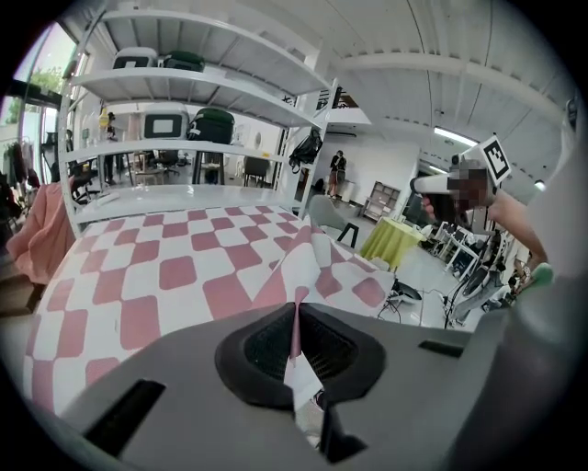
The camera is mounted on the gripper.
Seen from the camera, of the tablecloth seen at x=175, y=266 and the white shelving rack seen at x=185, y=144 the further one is the white shelving rack.
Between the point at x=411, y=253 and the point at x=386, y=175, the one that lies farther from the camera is the point at x=386, y=175.
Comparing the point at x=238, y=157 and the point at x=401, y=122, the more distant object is the point at x=238, y=157.
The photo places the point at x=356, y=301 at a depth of 0.23 m.
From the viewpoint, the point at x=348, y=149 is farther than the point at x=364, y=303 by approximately 4.09 m.
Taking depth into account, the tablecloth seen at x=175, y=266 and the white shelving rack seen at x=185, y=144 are 0.82 m apart.
